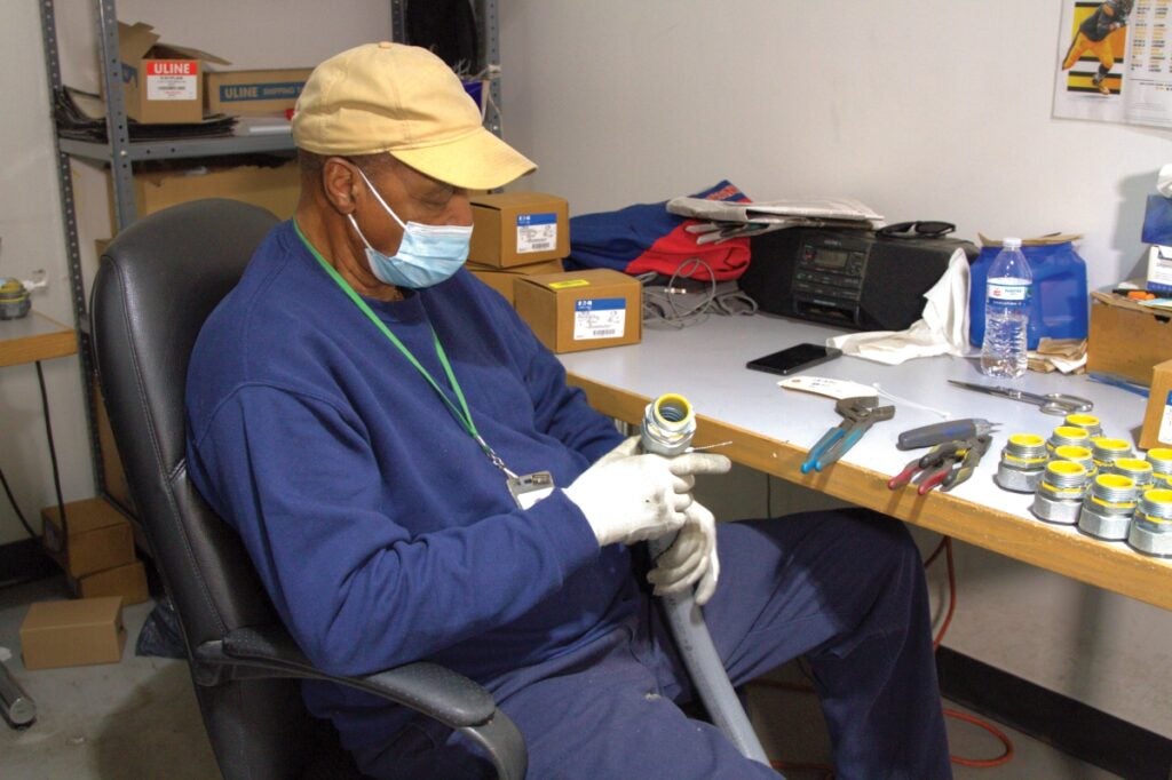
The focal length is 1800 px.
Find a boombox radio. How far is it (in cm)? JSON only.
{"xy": [847, 275], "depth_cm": 279.7}
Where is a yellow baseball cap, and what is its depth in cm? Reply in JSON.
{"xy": [403, 116], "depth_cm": 210.9}
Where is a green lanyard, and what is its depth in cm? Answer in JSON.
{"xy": [410, 357], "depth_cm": 216.9}
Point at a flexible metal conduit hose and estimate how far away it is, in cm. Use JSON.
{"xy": [682, 607], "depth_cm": 226.0}
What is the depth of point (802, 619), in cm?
233.3
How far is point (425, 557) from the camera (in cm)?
199.5
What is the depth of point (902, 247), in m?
2.736
